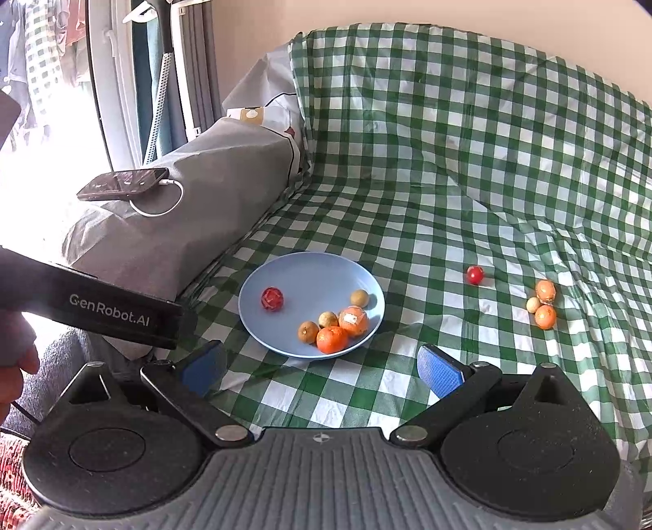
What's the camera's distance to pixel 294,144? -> About 61.7 cm from the camera.
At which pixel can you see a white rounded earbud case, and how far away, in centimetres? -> I can't tell, because I don't see any white rounded earbud case.
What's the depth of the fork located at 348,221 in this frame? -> This image doesn't seem to have a fork in it.
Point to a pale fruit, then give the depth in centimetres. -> 531,305, 40.7 cm
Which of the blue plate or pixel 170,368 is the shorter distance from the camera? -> Pixel 170,368, by the look of it.
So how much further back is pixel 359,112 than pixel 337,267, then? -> About 18.1 cm.
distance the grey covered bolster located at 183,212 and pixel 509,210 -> Approximately 66.4 cm.
